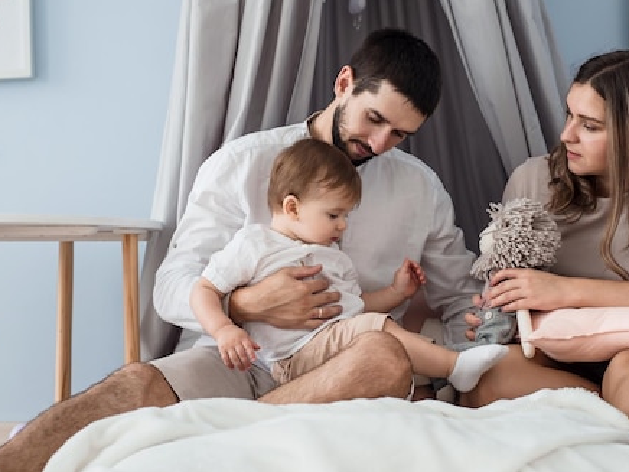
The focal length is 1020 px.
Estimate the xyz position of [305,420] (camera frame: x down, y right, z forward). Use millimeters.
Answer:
(241, -12, 1339)

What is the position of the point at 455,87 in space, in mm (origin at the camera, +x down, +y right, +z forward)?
(-380, 360, 2619)

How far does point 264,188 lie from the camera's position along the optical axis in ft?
7.41

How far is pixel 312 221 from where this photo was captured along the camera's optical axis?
79.0 inches

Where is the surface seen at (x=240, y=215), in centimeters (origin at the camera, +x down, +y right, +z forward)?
(-4, -16, 225)

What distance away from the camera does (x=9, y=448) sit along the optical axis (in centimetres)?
151

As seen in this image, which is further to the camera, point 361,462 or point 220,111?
point 220,111

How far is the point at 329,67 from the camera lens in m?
2.66

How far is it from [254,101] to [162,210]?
13.4 inches

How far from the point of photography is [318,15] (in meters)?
2.42

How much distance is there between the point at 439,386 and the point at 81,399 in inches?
29.9

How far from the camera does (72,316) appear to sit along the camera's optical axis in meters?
3.00

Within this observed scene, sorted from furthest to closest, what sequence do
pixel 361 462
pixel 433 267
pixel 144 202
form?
1. pixel 144 202
2. pixel 433 267
3. pixel 361 462

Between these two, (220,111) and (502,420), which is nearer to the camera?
(502,420)

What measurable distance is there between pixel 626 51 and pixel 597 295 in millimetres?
558

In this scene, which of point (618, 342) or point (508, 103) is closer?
point (618, 342)

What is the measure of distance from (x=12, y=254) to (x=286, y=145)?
1151 mm

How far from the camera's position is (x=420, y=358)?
6.24 ft

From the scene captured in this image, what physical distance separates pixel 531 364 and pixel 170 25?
5.23 feet

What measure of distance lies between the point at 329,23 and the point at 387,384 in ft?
4.05

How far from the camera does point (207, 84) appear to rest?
2400 millimetres

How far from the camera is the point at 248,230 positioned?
205cm

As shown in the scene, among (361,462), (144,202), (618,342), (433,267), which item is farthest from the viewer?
(144,202)
